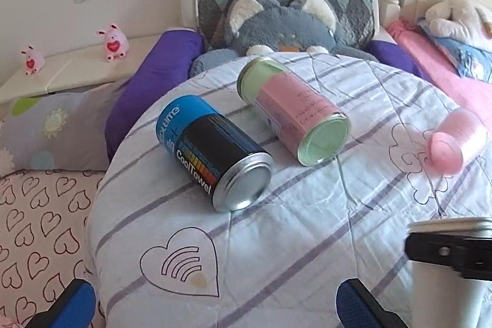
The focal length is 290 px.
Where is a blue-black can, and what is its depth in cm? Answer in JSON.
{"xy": [221, 158], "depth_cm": 23.0}
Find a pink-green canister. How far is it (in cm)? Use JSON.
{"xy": [305, 121], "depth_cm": 25.5}
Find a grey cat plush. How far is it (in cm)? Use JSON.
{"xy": [261, 25], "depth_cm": 83.0}
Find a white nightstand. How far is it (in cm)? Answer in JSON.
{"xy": [68, 70], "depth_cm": 114.5}
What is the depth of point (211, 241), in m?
0.25
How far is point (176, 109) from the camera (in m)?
0.27
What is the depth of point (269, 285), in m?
0.22
